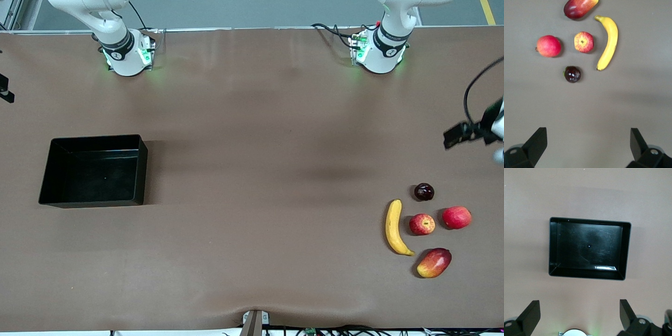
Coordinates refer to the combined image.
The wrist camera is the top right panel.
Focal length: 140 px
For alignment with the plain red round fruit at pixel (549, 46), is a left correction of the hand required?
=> yes
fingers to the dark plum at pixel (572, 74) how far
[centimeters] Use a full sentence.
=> The gap from the gripper tips to the dark plum at pixel (572, 74) is around 34.8 cm.
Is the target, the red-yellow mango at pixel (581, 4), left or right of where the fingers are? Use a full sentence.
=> To line up with the red-yellow mango at pixel (581, 4), the gripper must shift left.
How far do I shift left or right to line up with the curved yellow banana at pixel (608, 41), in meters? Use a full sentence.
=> Compared with the fingertips, the curved yellow banana at pixel (608, 41) sits off to the side by 0.046 m to the right.
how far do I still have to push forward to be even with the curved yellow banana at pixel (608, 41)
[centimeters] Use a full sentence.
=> Along the gripper's pointing direction, the curved yellow banana at pixel (608, 41) lies ahead of the fingertips by 33.3 cm.
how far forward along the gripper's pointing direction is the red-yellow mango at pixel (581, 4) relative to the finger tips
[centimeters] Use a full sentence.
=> In the gripper's forward direction, the gap from the tips to the red-yellow mango at pixel (581, 4) measures 30.9 cm.
